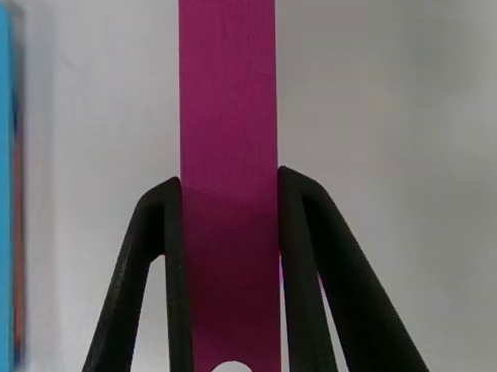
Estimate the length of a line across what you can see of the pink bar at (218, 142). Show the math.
Real size ≈ 1.8 cm
Endpoints: (182, 143), (277, 141)
Size in the image = √((277 − 182)² + (143 − 141)²) = 95 px
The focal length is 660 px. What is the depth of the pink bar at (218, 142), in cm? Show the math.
Depth = focal length × real size ÷ size in the image = 660 × 1.8 ÷ 95 = 12.5 cm
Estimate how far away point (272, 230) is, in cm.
12.9
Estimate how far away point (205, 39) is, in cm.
12.8
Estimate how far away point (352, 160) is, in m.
0.186
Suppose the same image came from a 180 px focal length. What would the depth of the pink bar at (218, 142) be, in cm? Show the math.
Depth = focal length × real size ÷ size in the image = 180 × 1.8 ÷ 95 = 3.4 cm
